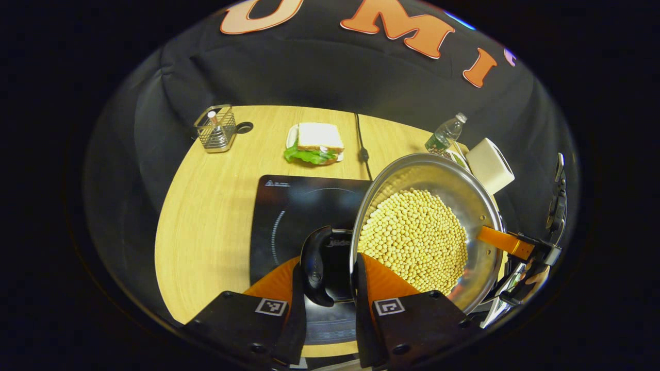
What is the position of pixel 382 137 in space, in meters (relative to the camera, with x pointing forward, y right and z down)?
(0.500, 0.176, -0.186)

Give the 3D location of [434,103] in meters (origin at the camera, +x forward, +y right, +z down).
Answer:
(0.492, 0.431, -0.391)

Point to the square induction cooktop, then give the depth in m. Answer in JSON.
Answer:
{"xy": [294, 206], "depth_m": 0.261}

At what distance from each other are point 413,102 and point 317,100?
14.27 inches

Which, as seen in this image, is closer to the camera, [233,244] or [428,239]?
[428,239]

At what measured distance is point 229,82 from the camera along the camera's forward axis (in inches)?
15.19

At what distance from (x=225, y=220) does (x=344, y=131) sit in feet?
1.375

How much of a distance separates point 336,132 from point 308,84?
9.20 inches

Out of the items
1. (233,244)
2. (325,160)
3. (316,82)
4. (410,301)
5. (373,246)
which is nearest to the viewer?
(410,301)

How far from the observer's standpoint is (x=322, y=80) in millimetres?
417

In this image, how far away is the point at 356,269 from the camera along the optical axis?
11.0 cm

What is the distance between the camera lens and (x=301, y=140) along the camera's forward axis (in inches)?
14.09

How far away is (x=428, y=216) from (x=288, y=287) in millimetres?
219

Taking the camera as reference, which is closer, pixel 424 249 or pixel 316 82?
pixel 424 249

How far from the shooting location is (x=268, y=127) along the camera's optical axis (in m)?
0.430

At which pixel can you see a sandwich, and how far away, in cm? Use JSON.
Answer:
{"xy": [315, 144], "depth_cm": 35.8}

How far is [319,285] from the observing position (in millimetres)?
104

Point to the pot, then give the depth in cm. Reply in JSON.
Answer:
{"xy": [459, 185], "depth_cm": 22.7}

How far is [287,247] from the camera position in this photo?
22.3cm

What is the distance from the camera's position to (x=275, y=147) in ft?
1.282

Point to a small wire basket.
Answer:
(215,129)
